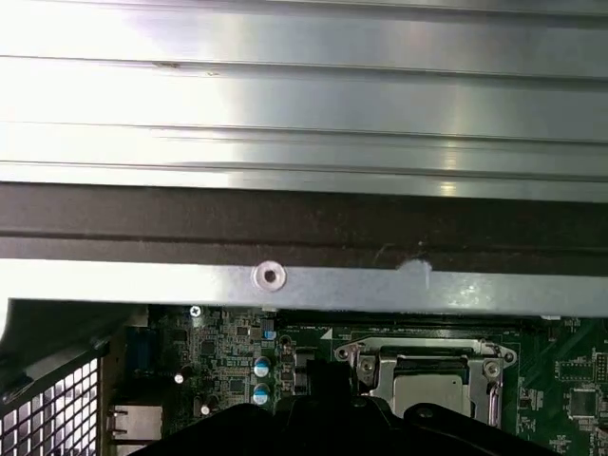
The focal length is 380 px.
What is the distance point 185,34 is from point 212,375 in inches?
7.96

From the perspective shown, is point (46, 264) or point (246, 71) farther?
point (246, 71)

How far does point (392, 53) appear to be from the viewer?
9.11 inches

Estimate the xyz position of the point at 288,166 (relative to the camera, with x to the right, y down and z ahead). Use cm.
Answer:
(-1.0, -4.2, 23.6)

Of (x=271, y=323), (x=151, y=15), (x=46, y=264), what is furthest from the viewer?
(x=151, y=15)

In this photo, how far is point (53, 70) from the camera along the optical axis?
0.225 meters

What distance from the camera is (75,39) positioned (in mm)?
225

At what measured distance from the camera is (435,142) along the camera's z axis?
235mm

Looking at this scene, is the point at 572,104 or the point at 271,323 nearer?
the point at 271,323

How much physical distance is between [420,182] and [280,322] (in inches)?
4.84

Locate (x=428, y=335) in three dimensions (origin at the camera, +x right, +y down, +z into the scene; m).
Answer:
(0.070, 0.057, 0.209)

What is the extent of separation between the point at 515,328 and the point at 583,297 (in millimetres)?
171

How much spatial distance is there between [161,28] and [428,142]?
17.9cm

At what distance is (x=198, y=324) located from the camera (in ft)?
0.680

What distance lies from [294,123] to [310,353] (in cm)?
13.7

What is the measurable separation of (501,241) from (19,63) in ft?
0.924

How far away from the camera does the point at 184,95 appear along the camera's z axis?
0.753 ft

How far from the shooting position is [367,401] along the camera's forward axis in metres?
0.116

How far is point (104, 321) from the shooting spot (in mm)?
131

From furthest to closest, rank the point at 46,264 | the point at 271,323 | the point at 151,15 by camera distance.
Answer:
the point at 151,15 > the point at 271,323 > the point at 46,264

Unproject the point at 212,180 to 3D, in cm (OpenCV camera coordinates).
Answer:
(-5.8, -3.3, 23.5)

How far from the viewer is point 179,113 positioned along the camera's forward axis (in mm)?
230

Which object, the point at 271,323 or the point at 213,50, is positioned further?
the point at 213,50
